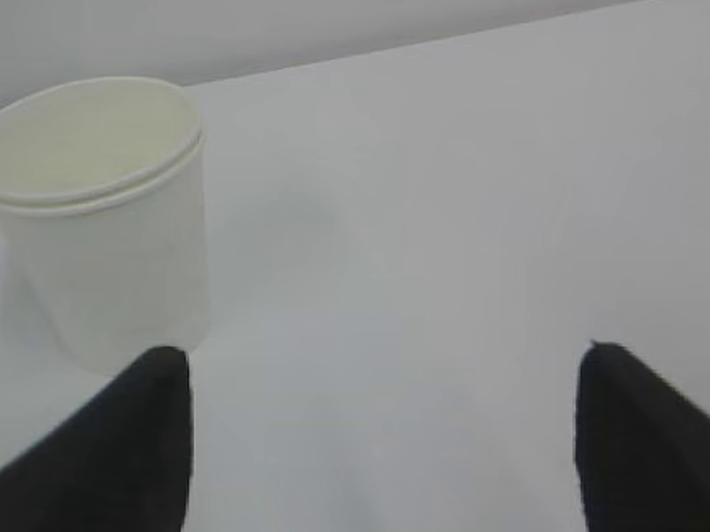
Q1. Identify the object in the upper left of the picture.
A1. It is a whitish, tapered container that looks like a cup.

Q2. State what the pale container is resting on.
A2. A plain light grey surface

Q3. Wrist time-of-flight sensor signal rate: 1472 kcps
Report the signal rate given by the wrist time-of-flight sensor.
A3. The signal rate is 1472 kcps.

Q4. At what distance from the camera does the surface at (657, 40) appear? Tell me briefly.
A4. Depth: 461 mm.

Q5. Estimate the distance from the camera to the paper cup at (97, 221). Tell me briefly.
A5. 239 mm from the camera.

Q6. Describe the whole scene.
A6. A pale, tapered cup-like container sits on a plain, light grey surface. Two dark gripper fingers reach in from the bottom corners, and the rest of the surface looks empty.

